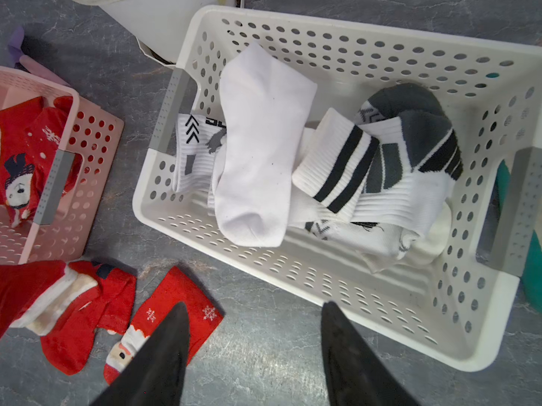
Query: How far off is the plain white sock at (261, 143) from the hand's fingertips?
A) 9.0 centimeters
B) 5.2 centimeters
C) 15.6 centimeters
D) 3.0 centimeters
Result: C)
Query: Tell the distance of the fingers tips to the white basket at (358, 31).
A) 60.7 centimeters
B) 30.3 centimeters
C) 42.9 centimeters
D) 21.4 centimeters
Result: D)
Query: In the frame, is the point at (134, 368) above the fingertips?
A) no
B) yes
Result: A)
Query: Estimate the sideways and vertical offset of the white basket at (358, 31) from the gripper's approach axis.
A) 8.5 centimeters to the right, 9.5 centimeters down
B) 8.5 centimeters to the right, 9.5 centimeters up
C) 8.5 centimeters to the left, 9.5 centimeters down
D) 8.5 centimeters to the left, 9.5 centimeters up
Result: B)
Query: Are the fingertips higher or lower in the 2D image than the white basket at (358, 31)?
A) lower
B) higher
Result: A)
